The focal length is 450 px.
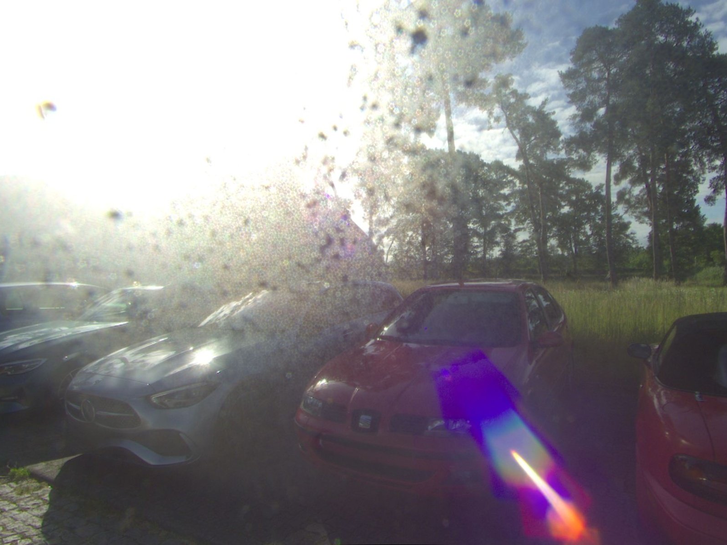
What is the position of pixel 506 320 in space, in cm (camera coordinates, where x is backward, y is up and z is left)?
(-501, -53, -164)

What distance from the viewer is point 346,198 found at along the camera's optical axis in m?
15.0

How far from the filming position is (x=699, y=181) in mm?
39167

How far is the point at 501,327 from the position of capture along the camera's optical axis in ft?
15.4

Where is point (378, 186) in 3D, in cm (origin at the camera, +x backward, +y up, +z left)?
(-1376, 254, -48)

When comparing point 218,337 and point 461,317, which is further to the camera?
point 461,317

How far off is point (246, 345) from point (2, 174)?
88.5ft

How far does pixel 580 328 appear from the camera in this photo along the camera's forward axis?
7939 mm

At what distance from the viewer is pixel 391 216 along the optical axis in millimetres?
58810

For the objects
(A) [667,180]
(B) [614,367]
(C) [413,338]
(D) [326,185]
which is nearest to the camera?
(C) [413,338]

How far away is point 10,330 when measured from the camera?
231 inches

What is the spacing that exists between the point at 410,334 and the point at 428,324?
347 millimetres

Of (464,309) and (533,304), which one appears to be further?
(464,309)

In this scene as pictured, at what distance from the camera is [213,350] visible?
406 centimetres

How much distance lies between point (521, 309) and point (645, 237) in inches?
1847

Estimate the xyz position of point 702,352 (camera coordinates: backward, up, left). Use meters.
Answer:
(-2.55, -0.46, -2.04)

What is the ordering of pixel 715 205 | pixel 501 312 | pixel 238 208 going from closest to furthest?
pixel 501 312 → pixel 238 208 → pixel 715 205

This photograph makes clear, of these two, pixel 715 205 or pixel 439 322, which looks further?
pixel 715 205

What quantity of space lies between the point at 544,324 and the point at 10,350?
555cm

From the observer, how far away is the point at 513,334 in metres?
4.59

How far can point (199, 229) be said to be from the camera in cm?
2734

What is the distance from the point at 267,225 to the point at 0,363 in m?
6.94

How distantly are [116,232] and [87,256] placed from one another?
97.0ft
